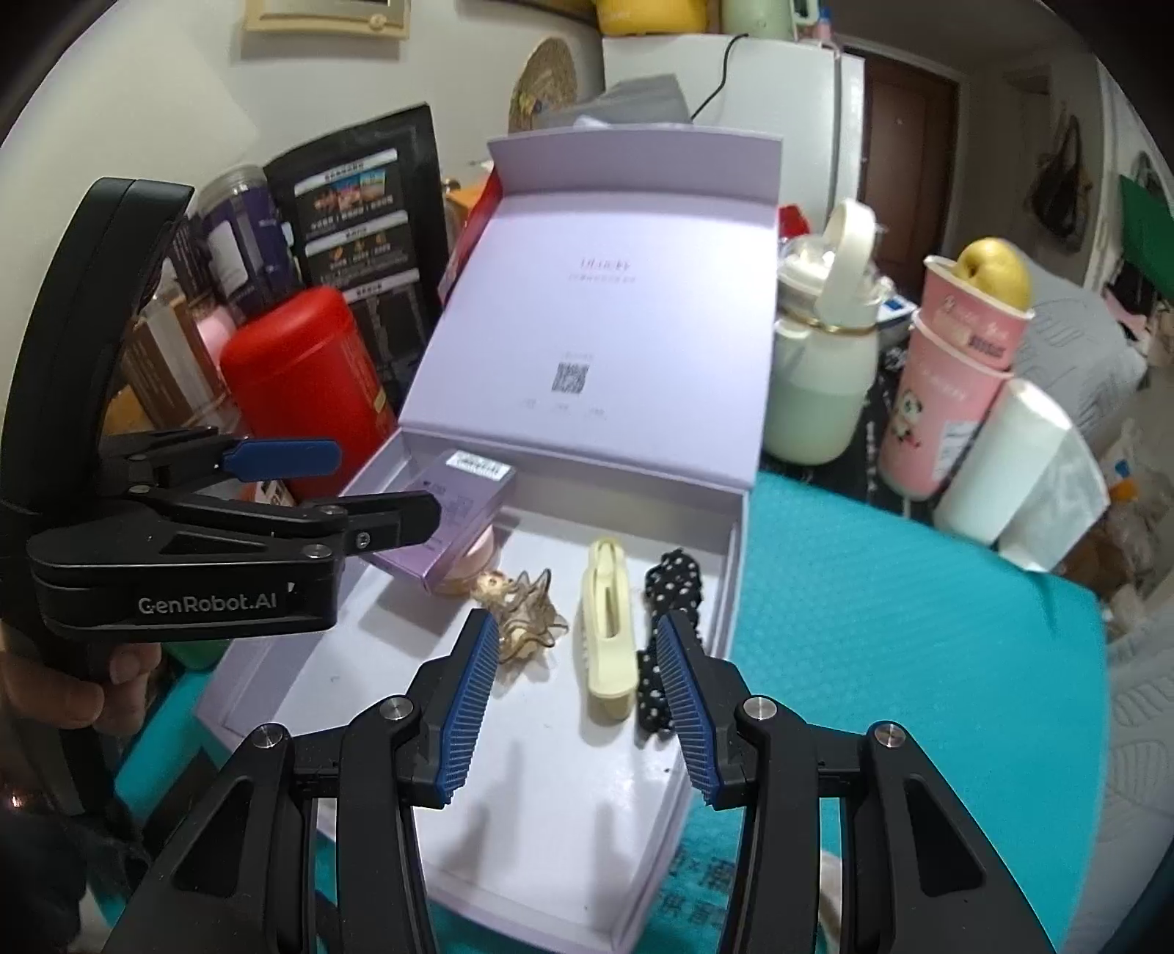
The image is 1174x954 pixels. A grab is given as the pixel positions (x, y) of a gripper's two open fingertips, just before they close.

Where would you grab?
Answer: [[564, 621], [649, 614]]

